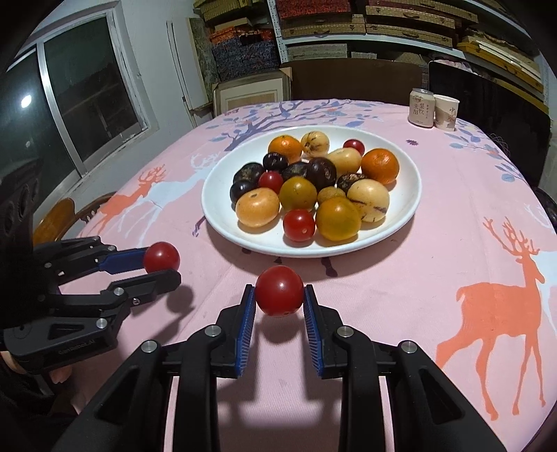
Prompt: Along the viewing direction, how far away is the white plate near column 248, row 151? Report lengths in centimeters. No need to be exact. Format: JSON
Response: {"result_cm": 31}

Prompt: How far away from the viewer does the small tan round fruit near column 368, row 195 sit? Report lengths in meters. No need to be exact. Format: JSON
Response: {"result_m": 0.17}

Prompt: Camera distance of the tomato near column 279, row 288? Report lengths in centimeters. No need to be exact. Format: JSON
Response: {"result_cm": 11}

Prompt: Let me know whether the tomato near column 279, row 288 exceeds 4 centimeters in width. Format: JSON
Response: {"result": false}

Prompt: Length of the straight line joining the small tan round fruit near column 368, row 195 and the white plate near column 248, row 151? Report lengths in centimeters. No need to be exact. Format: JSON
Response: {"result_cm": 21}

